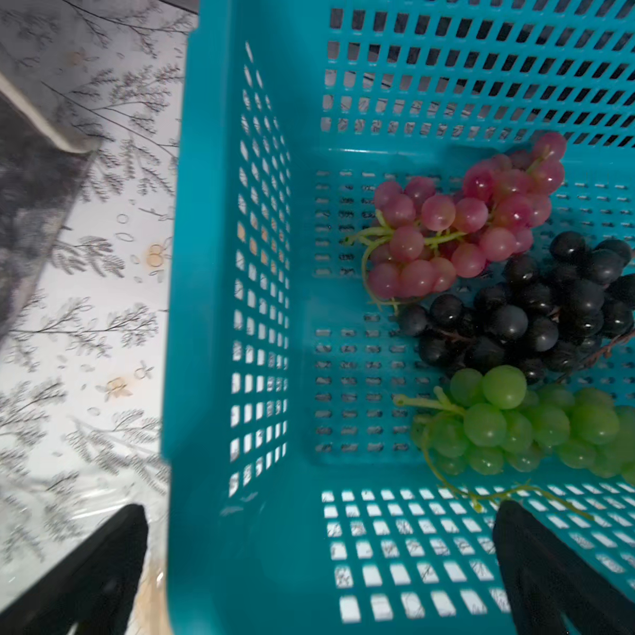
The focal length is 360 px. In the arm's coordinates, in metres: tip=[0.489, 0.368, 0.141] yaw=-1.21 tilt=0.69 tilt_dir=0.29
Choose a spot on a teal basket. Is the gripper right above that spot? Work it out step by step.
Teal basket: pixel (222, 276)
Where the gripper would land: (306, 467)
Gap right in the image ≈ -0.030 m
Gap up in the image ≈ 0.065 m
Image right, in the arm's axes = (cos(yaw), sin(yaw)) = (cos(-1.21), sin(-1.21)) = (0.353, -0.936)
Image up, in the arm's axes = (-sin(yaw), cos(yaw)) = (0.936, 0.353)
Move = gap right * image right + gap up * image up = -0.030 * (0.353, -0.936) + 0.065 * (0.936, 0.353) = (0.050, 0.051) m
New position = tip + move = (0.489, 0.368) + (0.050, 0.051) = (0.539, 0.419) m
Distance to move = sqrt(0.050^2 + 0.051^2) = 0.071 m
Lined up (within 0.02 m)? 0.071 >= 0.02, so no
